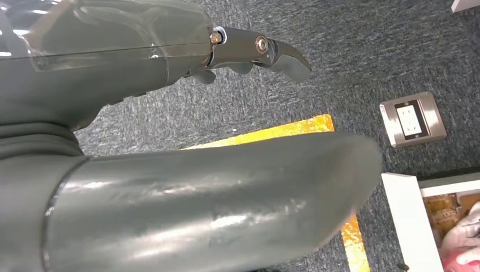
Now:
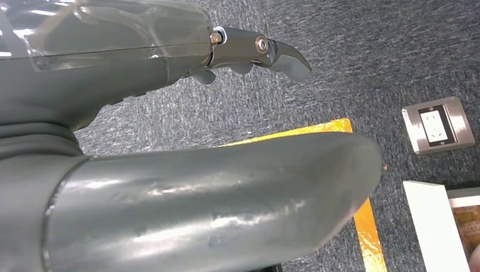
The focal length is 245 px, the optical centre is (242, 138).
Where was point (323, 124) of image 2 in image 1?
[305, 121]
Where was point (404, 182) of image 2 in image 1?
[382, 174]
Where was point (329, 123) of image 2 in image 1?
[311, 119]
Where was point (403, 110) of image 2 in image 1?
[381, 106]
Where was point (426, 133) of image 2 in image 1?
[402, 127]
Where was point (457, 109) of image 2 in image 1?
[430, 104]
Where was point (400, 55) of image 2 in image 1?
[377, 52]
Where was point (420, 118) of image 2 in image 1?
[396, 112]
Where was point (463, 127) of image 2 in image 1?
[436, 120]
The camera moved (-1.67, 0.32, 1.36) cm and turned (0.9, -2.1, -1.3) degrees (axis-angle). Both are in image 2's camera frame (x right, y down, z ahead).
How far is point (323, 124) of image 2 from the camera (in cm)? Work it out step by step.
In image 1: (305, 121)
Lens distortion: small
With the camera's turn undone = (305, 121) rotated by (-0.9, 2.1, 1.3) degrees = (315, 126)
Parallax in x = 315 − 323 = -8 px, too small to triangulate
Depth by eye ≈ 63.9 cm
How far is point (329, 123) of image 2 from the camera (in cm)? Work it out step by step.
In image 1: (311, 119)
Lens distortion: small
With the camera's turn undone = (311, 119) rotated by (-0.9, 2.1, 1.3) degrees = (321, 124)
Parallax in x = 321 − 329 = -8 px, too small to triangulate
Depth by eye ≈ 63.4 cm
